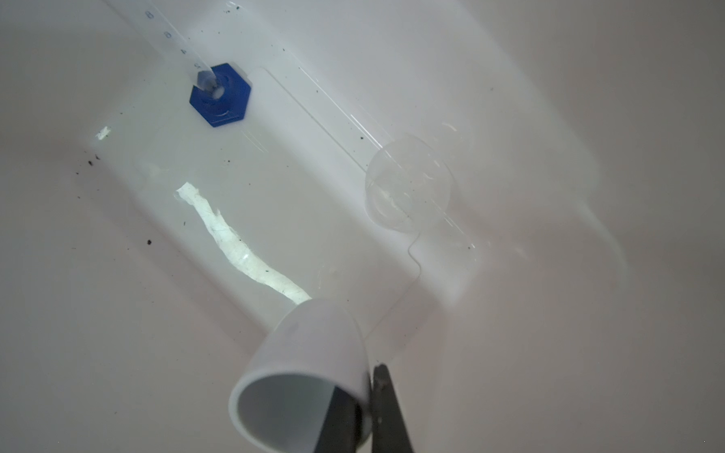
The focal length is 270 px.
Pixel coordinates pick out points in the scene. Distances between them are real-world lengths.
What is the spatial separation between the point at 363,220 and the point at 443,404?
0.400 feet

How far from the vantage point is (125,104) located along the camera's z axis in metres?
0.197

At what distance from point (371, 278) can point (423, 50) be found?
0.145 m

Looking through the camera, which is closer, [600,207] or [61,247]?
[600,207]

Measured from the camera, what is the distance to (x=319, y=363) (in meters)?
0.080

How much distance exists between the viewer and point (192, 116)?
0.202m

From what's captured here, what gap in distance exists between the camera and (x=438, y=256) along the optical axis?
0.700ft

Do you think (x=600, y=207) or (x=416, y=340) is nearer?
(x=600, y=207)

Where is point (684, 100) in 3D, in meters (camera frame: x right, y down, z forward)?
(0.079, -0.029, 0.068)

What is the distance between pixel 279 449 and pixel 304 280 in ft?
0.395

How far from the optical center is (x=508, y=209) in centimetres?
15.1

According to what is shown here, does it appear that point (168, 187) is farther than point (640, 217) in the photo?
Yes

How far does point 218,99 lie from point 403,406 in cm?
23.6

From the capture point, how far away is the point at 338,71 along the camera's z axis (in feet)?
0.585

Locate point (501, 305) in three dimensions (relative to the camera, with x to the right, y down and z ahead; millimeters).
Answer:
(86, 46, 168)

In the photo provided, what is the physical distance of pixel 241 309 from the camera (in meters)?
0.203

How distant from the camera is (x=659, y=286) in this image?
0.335 feet

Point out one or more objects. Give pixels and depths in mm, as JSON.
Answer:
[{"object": "bin floor", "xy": [99, 278], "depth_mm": 201}]
